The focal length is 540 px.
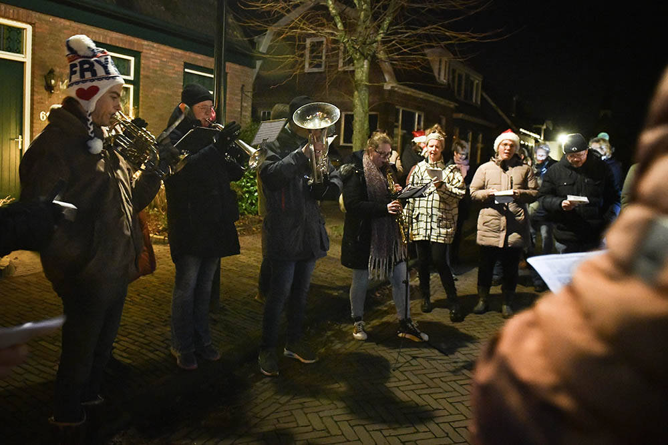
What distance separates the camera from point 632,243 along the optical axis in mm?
868

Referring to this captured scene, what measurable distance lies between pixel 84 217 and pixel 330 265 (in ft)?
18.5

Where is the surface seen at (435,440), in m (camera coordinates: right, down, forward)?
(0.69, 1.48, 3.64)

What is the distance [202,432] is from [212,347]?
1.12 metres

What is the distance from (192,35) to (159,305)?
380 inches

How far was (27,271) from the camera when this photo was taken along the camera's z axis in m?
6.86

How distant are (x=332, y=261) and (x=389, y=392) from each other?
4.63 metres

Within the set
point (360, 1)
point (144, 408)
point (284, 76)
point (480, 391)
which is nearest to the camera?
point (480, 391)

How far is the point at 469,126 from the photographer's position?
35.0m

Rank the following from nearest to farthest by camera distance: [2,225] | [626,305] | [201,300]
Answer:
[626,305], [2,225], [201,300]

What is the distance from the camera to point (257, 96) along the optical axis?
28.9 m

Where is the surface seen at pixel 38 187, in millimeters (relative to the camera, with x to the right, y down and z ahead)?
(-1596, -188, 2908)

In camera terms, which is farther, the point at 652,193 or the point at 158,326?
the point at 158,326

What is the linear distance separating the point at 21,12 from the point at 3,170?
2931 millimetres

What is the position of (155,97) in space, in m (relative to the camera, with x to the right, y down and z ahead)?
(-4.31, -3.04, 13.05)

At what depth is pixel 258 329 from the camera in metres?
5.49

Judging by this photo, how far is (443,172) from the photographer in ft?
20.9

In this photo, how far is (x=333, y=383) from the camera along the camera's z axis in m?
4.50

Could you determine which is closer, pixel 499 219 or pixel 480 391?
pixel 480 391

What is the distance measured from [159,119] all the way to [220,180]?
9.61 meters

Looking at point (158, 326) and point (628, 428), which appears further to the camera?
point (158, 326)

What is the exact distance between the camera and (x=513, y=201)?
6.40m

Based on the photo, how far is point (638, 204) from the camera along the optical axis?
892 millimetres
